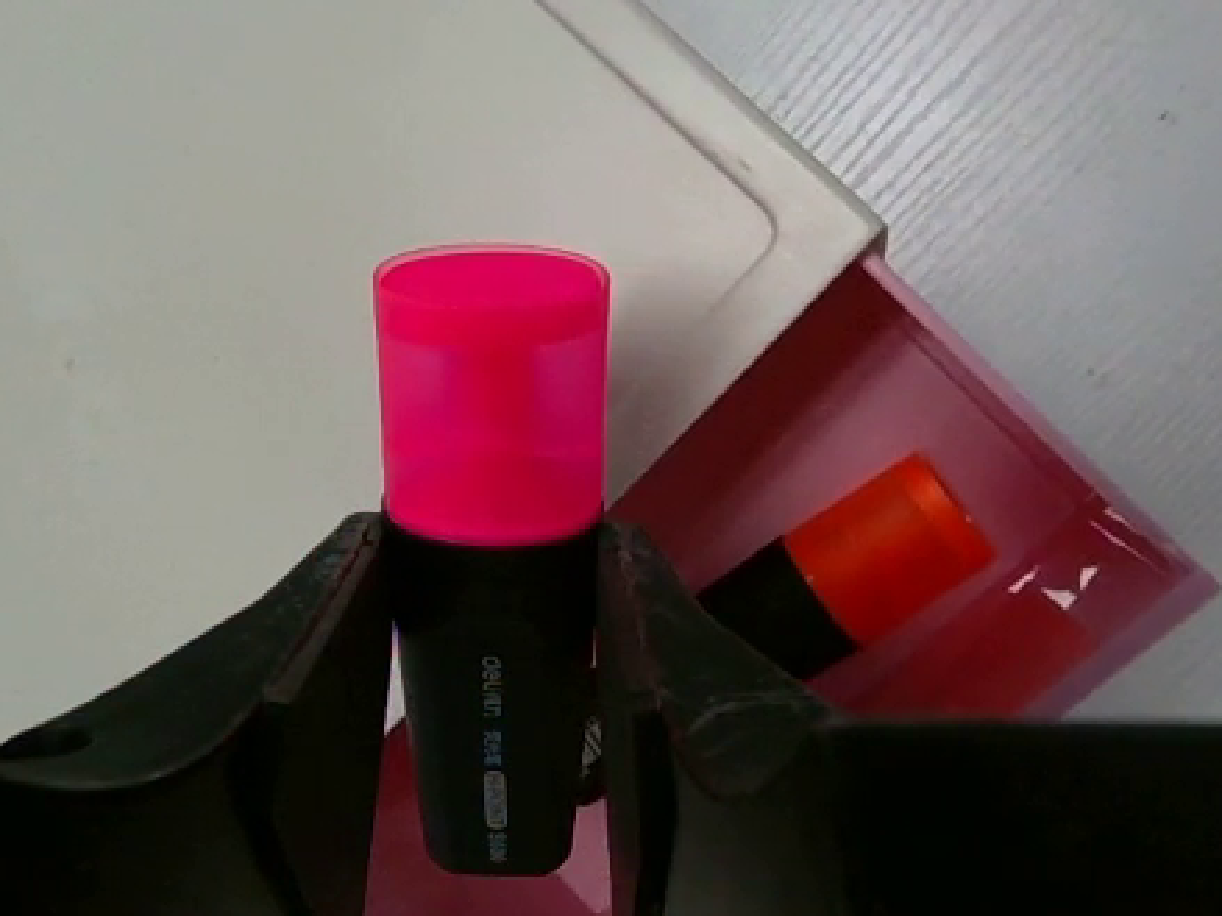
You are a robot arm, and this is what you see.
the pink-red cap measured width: 2.7 centimeters
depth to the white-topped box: 19.2 centimeters
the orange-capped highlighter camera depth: 21.6 centimeters
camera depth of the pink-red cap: 12.4 centimeters
